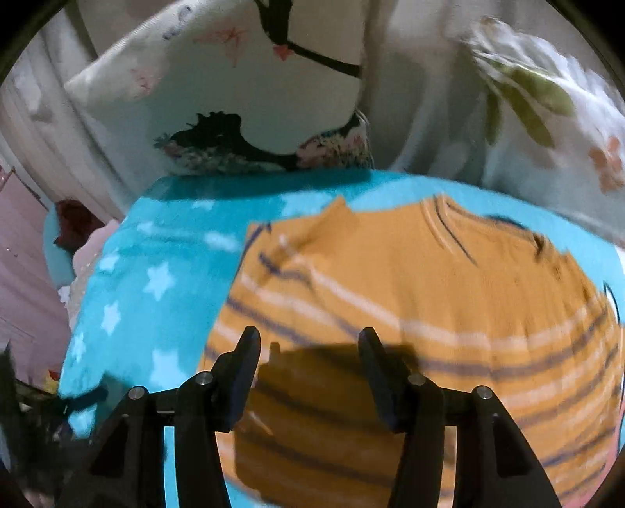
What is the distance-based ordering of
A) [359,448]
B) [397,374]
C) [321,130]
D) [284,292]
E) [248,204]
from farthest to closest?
[248,204] > [321,130] > [284,292] > [359,448] > [397,374]

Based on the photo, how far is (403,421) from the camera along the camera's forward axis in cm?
6.1

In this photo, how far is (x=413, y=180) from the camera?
9.54 inches

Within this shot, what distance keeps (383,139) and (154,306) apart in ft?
1.162

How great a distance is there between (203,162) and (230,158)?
45 millimetres

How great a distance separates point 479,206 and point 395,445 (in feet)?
0.789

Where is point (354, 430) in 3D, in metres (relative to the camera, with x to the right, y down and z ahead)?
(0.029, 0.104, 0.127)

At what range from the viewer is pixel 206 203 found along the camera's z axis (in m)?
0.302

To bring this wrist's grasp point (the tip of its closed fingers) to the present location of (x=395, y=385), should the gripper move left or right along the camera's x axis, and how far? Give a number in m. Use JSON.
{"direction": "right", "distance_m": 0.029}

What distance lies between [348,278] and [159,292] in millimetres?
219

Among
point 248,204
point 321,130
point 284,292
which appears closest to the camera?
point 284,292

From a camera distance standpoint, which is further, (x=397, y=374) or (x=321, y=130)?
(x=321, y=130)

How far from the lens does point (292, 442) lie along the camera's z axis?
0.424 feet

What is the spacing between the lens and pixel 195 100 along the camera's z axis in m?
0.156

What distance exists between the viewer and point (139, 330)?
227mm

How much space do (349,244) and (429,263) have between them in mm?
68

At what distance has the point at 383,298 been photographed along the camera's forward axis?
0.537 feet

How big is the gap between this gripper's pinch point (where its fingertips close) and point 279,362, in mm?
43

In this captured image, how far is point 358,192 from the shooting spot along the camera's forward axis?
248 mm

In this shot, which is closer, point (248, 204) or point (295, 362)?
point (295, 362)

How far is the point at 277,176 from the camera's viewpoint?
282 mm

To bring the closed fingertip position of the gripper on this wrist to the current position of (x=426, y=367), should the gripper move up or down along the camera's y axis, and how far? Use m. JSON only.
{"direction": "down", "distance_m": 0.024}

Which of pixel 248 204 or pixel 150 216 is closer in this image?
pixel 248 204

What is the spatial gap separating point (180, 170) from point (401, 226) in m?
0.322

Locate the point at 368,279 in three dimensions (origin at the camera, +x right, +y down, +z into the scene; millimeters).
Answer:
(44, 9, 174)

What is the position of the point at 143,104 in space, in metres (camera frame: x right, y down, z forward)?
(-0.164, -0.162, 0.152)

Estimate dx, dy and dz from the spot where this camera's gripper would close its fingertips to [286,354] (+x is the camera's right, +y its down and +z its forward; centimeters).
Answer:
(-1.6, 2.2, 2.7)
